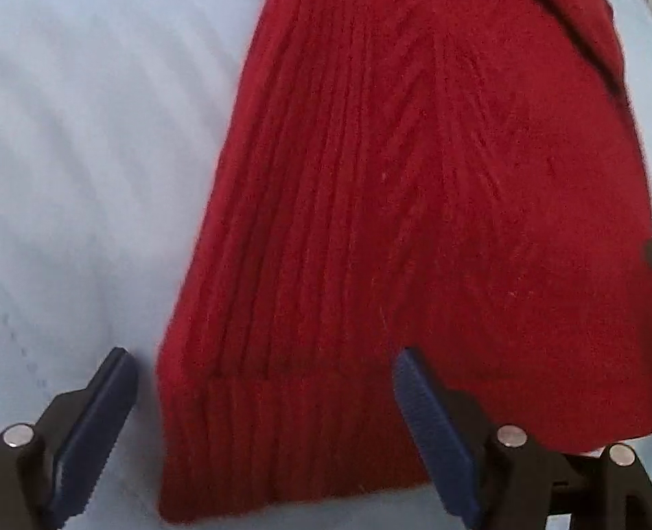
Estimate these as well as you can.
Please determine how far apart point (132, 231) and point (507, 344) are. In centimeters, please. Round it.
about 17 centimetres

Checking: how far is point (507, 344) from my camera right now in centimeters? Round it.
about 19 centimetres

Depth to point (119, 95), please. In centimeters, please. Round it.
about 11 centimetres

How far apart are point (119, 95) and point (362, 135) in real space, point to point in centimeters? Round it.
about 9 centimetres

